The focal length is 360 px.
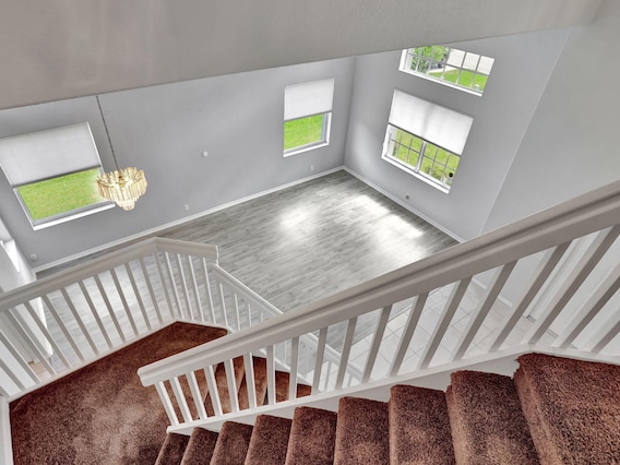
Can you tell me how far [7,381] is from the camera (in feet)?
8.54

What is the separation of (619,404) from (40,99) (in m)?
2.15

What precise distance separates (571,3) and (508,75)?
1745mm

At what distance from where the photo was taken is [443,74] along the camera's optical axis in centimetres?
569

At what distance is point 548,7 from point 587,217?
2.73 meters

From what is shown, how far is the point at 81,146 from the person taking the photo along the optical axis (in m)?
4.70

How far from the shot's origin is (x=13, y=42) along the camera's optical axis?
3.77ft

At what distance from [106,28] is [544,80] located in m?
4.77

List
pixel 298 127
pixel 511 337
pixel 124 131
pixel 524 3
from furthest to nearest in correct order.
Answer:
pixel 298 127
pixel 124 131
pixel 511 337
pixel 524 3

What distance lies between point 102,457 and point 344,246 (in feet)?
14.0

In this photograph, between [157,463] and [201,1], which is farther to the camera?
[157,463]

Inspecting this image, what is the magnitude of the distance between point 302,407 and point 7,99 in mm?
1685

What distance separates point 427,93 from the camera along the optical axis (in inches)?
225

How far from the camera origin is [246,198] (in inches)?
268

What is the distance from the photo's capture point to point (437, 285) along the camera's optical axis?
1.11 m

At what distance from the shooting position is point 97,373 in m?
2.64

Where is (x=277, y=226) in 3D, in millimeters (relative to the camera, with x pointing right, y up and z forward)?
(-559, 105, 6248)

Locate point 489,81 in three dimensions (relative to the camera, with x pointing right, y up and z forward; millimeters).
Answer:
(2445, 2058, 4879)

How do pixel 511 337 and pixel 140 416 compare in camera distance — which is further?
pixel 511 337

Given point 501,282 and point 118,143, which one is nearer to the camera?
point 501,282

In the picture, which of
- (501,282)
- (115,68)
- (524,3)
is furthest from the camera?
(524,3)

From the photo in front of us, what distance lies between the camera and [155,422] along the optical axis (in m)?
2.39

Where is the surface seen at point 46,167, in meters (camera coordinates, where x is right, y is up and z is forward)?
(-3.34, 0.82, 4.57)
